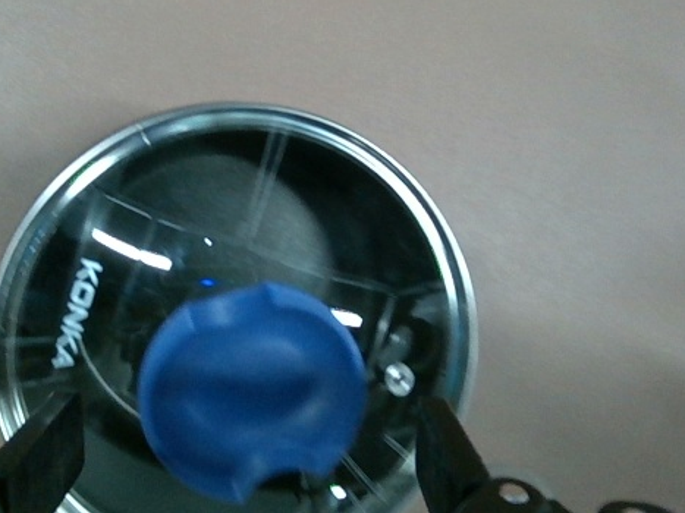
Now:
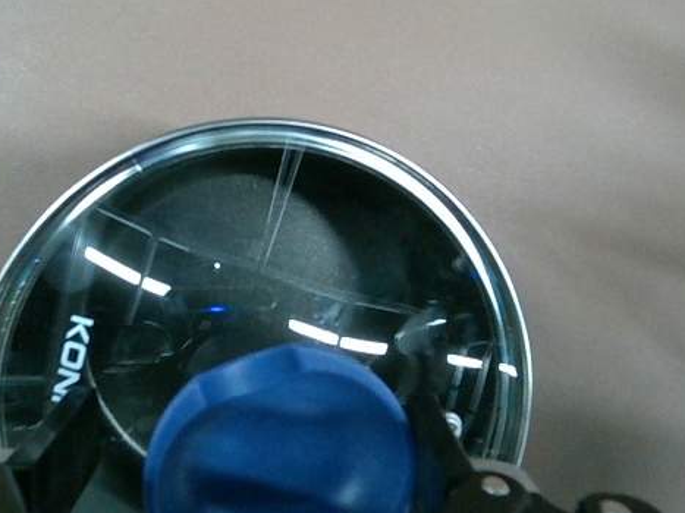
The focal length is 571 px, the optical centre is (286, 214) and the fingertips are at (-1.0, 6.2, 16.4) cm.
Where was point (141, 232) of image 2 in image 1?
[140, 207]
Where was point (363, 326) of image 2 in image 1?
[334, 298]
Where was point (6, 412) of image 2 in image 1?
[22, 368]
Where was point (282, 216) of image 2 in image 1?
[267, 198]
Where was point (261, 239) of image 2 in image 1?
[247, 219]
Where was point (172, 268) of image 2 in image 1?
[167, 243]
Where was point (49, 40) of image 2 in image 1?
[43, 27]
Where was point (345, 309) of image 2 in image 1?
[319, 284]
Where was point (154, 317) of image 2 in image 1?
[152, 287]
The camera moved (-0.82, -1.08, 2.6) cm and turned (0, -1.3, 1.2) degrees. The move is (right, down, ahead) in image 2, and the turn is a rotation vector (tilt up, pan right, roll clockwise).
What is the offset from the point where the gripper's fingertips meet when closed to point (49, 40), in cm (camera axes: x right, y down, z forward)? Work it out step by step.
Match in image 1: (43, 27)
Lens distortion: small
With the camera's turn undone = (43, 27) rotated by (0, 1.3, -1.2) degrees = (54, 34)
Parallax in y = 34 − 40 = -6 px, too small to triangulate
Depth ≈ 24.1 cm
Right of the camera = (x − centre x) × depth / focal length = (49 − 286) × 24.1 / 571 = -10.0 cm
Down from the camera = (y − centre y) × depth / focal length = (40 − 214) × 24.1 / 571 = -7.3 cm
Offset = (right, down, depth) − fingertips = (-10.0, -7.3, 24.1) − (-1.0, 6.2, 16.4) = (-9.0, -13.5, 7.7) cm
Between the fingers? no
